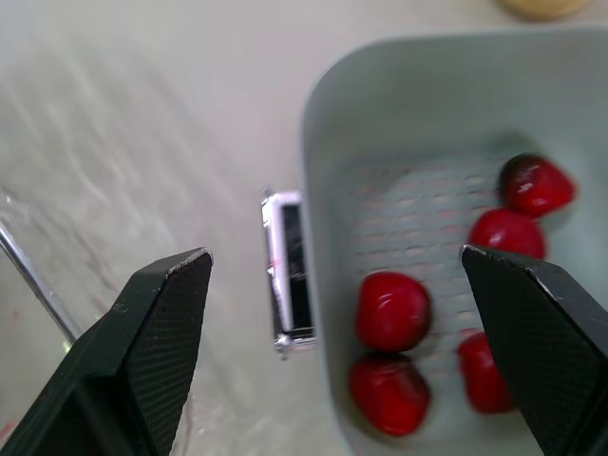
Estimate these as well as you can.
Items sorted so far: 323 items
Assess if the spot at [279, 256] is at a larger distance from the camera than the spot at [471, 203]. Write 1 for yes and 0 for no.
0
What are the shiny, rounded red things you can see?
They look like small red fruits, possibly plastic toy ones.
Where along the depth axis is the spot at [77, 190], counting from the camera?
Depth: 16.5 cm.
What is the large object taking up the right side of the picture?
It is a pale grey-green plastic bin with rounded corners.
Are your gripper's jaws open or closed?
Open
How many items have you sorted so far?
I have sorted 323 items so far.
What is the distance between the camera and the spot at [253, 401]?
Approximately 14.9 cm.
